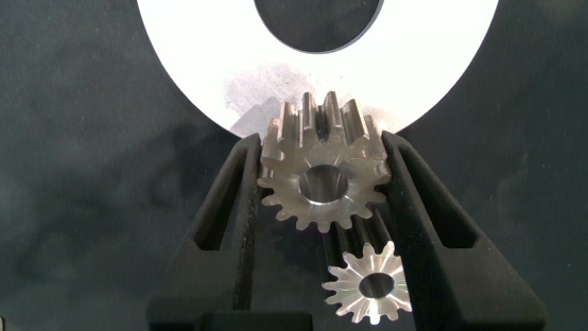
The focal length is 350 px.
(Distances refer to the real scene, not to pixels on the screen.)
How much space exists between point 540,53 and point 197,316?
0.521 ft

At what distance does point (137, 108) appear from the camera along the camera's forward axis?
149mm

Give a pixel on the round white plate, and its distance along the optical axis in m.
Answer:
(197, 65), 0.136 m

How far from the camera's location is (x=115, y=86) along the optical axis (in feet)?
0.475

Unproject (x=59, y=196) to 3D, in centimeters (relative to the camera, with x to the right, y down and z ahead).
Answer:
(-11.6, 1.6, 16.8)

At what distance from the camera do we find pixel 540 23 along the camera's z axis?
13.5 centimetres

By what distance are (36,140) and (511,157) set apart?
21.9cm

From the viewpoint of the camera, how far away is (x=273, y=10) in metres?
0.131

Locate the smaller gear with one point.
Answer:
(350, 286)

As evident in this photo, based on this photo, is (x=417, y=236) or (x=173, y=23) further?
(x=173, y=23)

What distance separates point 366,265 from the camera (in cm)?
14.5

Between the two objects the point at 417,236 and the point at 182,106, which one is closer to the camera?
the point at 417,236

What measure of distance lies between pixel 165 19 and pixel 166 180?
0.241ft

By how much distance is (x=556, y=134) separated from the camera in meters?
0.156

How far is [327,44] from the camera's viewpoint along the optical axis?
0.136m

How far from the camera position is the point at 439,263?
7.4cm

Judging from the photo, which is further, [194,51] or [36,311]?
[36,311]

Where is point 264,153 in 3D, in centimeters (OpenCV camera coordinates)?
(-0.9, -0.4, 10.3)
